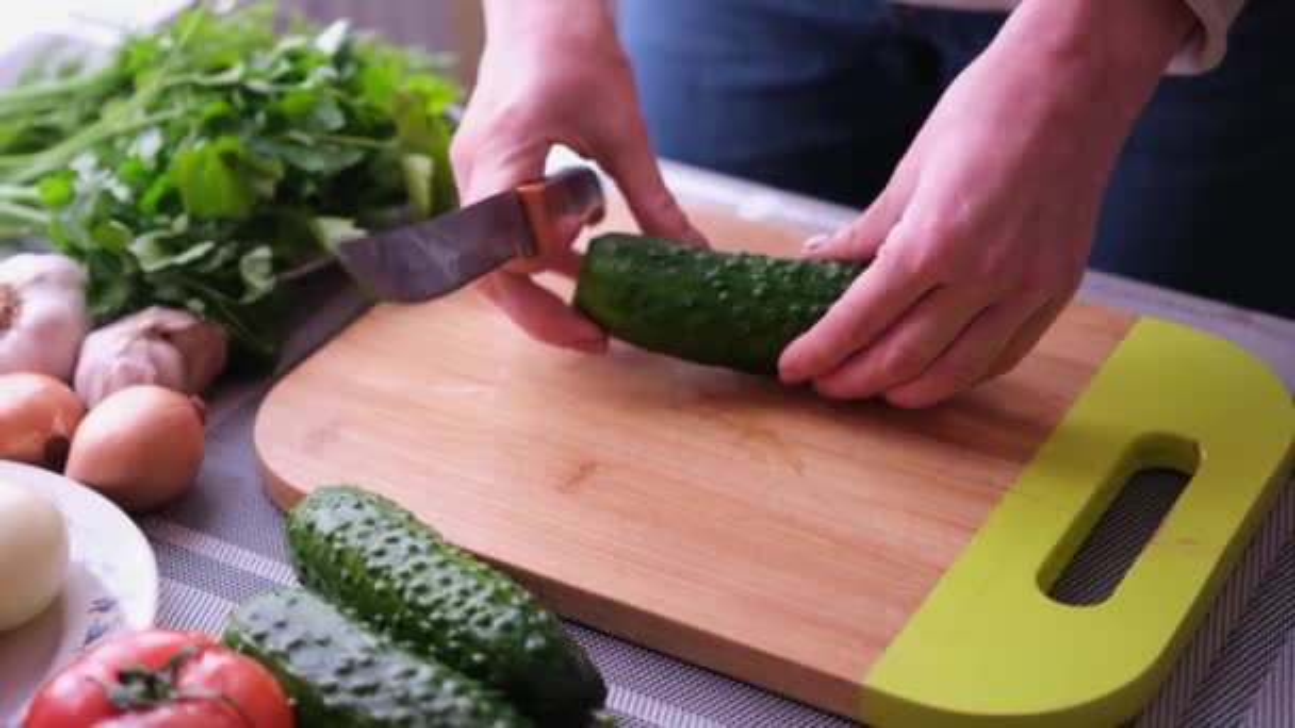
Where along the depth axis is the hole in cutting board handle, counting from the camera?
A. 35.3 inches
B. 63.9 inches
Answer:
A.
What's the camera depth reading for the cucumber located at (706, 299)?
A. 36.7 inches
B. 113.7 inches
C. 64.6 inches
Answer:
A.
Between the spot at pixel (671, 311) and the hole in cutting board handle located at (1121, 520), how far is it?
A. 6.6 inches
B. 1.6 inches
C. 4.1 inches
D. 2.6 inches
Answer:
A.
How far is it from the onion located at (139, 445) over to the cucumber located at (706, 299)?
A. 3.8 inches
B. 15.8 inches
C. 7.8 inches
Answer:
C.
Quick one: depth of the onion located at (139, 445)?
A. 34.3 inches
B. 65.6 inches
C. 240.2 inches
D. 125.6 inches
Answer:
A.
Estimate the distance between the camera and the knife.
A. 36.1 inches
B. 72.0 inches
C. 143.8 inches
Answer:
A.
